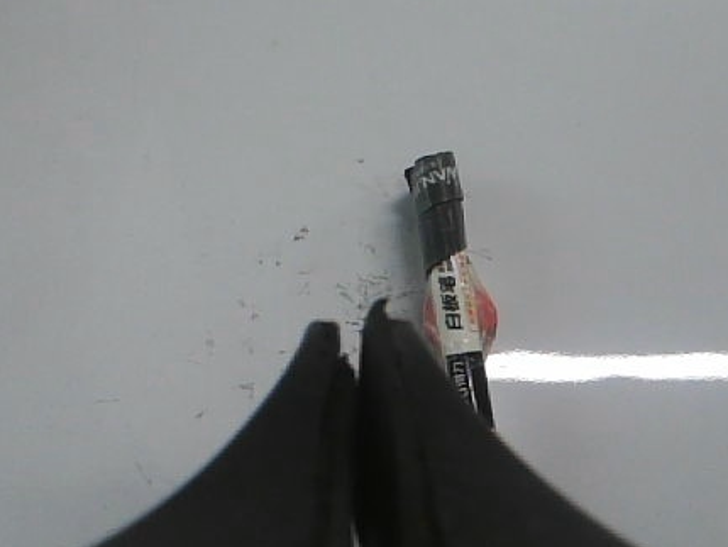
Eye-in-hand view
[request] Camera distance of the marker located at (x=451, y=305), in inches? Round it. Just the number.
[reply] 13
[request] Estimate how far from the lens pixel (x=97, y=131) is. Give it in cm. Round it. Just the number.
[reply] 36
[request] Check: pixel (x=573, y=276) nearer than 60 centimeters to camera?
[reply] yes
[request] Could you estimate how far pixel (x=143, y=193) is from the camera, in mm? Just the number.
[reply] 358
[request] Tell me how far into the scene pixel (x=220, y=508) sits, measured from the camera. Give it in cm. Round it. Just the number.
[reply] 7
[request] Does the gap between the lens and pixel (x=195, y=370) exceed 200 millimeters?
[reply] yes
